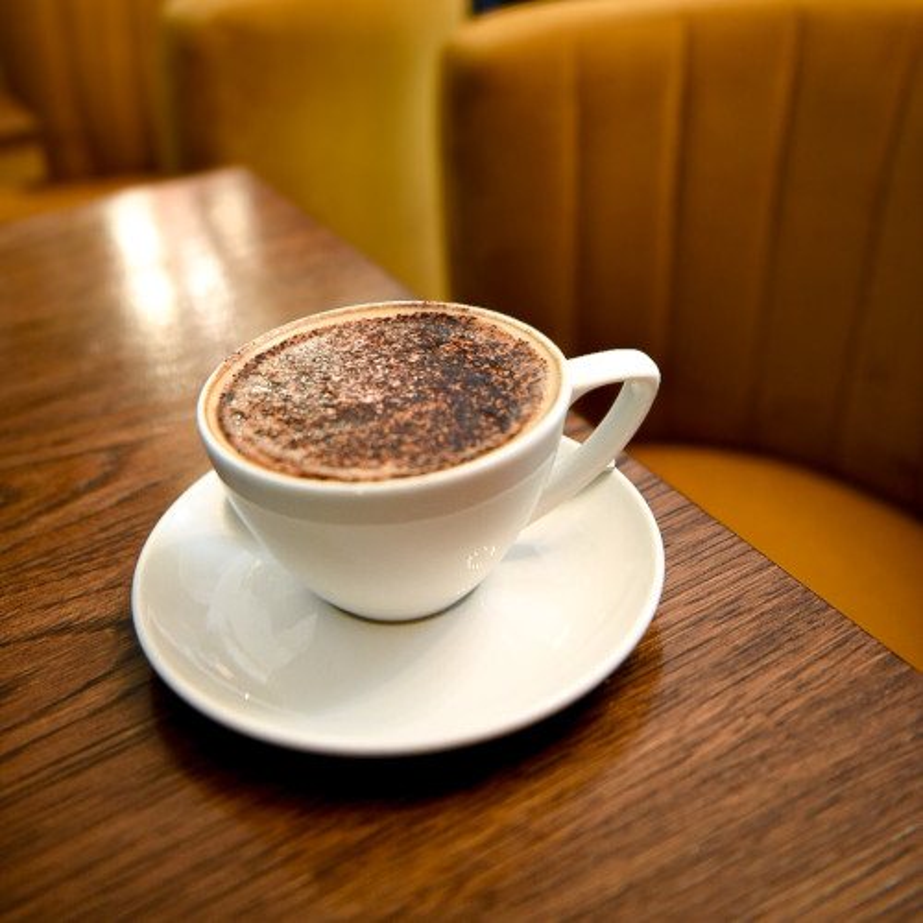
Prompt: Has the white saucer got more than 260 mm of space between it and the camera? Return a boolean.
Response: true

Prompt: If you stretched a string from the white coffee cup located at (434,506) straight to the white saucer located at (405,663), how long would it be? [millimetres] No need to be exact.
Response: 51 mm

Prompt: Find the distance between the white coffee cup and the camera. [millimetres] No need to be exact.
Response: 395 mm

Prompt: Compute the depth of the surface at (665,726) in camera coordinates. [millimetres] No need to be exact.
Response: 406 mm

